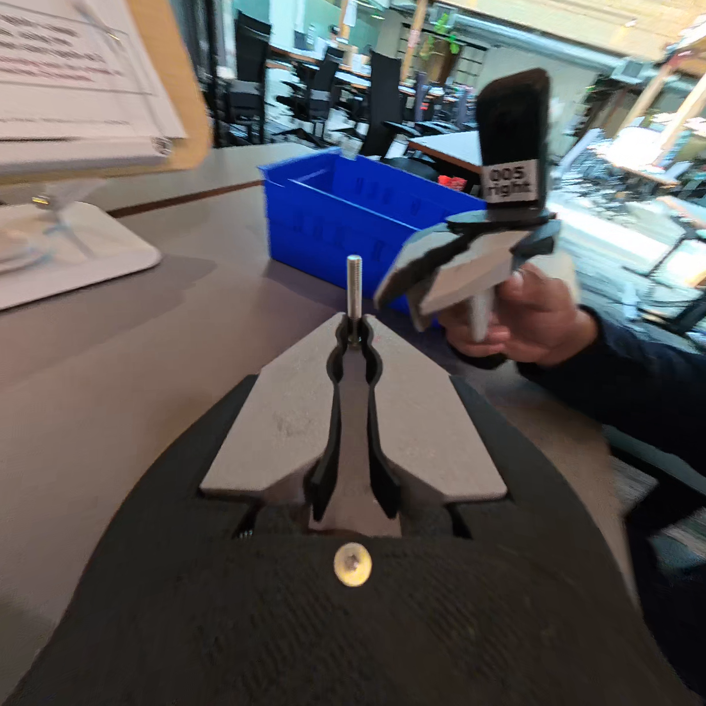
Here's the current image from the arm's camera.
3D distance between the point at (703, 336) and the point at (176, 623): 356.4 cm
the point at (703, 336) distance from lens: 236.6 cm
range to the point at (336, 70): 320.9 cm
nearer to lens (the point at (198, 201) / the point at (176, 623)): the point at (176, 623)
